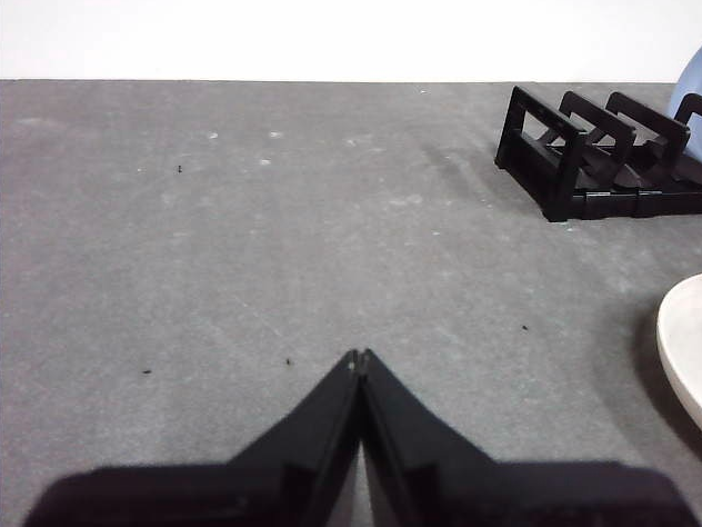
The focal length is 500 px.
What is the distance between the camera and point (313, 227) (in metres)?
0.390

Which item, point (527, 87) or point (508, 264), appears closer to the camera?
point (508, 264)

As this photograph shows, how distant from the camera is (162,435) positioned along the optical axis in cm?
23.5

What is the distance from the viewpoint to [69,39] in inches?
24.43

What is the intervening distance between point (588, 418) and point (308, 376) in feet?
0.475

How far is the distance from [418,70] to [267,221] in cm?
44.5

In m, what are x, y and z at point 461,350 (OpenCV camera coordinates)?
(0.064, 0.050, 0.290)

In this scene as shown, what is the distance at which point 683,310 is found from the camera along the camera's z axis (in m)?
0.302

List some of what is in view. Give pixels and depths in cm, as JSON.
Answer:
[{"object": "rack", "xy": [595, 153], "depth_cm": 45.5}, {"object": "plate", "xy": [687, 348], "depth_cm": 28.2}]

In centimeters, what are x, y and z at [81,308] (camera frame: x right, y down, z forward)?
(-15.8, 2.6, 30.0)

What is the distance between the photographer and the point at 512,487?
5.3cm

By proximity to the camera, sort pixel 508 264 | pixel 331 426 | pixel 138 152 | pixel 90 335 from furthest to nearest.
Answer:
pixel 138 152
pixel 508 264
pixel 90 335
pixel 331 426

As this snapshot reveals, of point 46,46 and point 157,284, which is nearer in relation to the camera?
point 157,284

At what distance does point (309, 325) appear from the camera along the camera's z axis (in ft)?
0.984

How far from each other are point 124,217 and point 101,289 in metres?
0.087

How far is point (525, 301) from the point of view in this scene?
0.330 m

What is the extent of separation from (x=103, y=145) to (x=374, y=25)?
389 millimetres

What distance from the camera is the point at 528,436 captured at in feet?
0.805
